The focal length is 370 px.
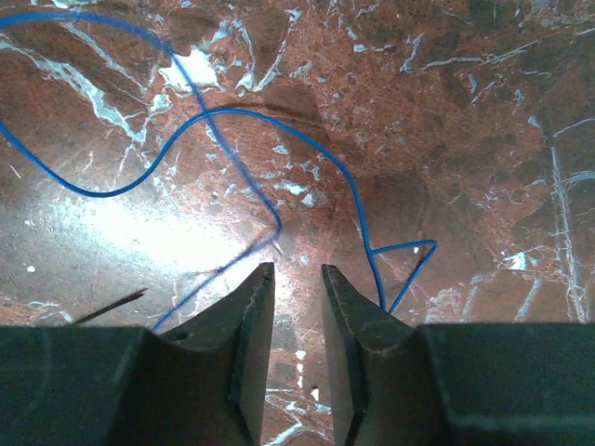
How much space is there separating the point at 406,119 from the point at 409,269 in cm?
7.2

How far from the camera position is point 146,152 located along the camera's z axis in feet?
0.50

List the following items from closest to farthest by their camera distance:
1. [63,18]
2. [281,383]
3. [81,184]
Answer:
1. [63,18]
2. [81,184]
3. [281,383]

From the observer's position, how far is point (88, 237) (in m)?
0.17

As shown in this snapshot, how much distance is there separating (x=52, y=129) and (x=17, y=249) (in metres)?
0.06

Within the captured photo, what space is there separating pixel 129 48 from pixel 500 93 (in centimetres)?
14.6

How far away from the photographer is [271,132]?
0.491 ft

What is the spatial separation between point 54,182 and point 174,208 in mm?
52

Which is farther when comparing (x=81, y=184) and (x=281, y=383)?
(x=281, y=383)

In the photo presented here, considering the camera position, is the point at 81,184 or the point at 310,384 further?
the point at 310,384

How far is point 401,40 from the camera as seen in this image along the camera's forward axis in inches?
5.40

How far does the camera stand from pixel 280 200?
0.16 m

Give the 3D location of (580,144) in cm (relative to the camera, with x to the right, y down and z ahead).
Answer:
(12.0, -3.5, 15.4)

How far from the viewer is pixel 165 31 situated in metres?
0.13

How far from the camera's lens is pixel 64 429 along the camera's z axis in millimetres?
30

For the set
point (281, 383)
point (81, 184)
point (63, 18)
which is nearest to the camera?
point (63, 18)

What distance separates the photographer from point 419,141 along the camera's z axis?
15.3 centimetres

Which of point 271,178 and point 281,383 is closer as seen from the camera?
point 271,178

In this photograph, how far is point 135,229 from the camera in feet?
0.54

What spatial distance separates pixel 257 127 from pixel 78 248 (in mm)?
102

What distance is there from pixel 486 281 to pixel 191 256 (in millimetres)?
145

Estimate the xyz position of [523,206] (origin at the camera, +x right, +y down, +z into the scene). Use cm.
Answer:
(10.2, -0.9, 16.5)

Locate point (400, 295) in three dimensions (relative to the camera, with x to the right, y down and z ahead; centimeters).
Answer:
(5.0, 3.5, 18.3)
